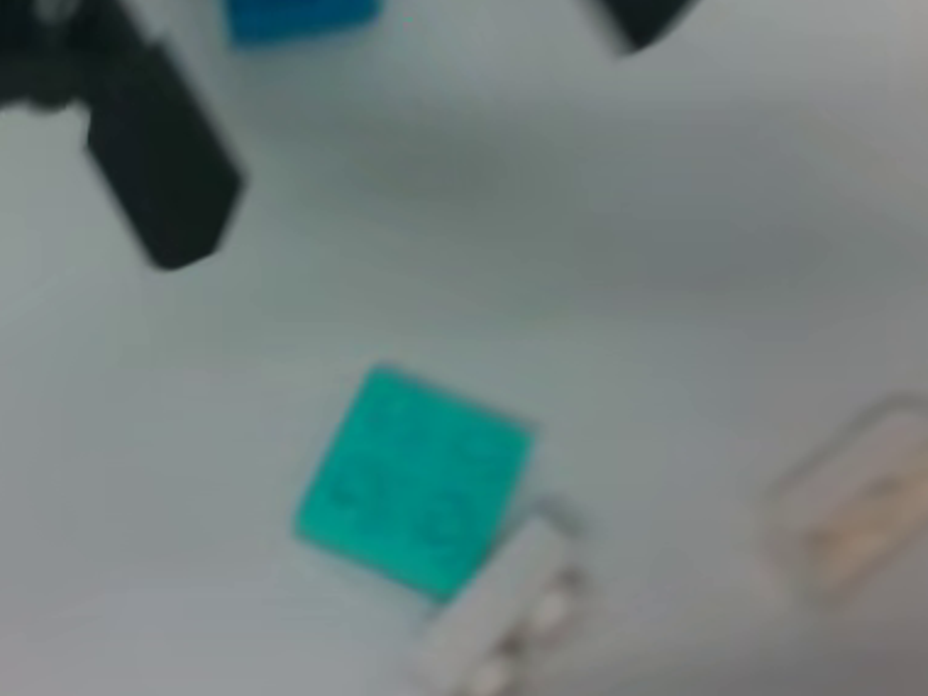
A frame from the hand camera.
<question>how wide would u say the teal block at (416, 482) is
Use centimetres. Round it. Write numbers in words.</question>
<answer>three centimetres</answer>
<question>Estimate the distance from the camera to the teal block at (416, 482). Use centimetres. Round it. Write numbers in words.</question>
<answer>twenty-five centimetres</answer>
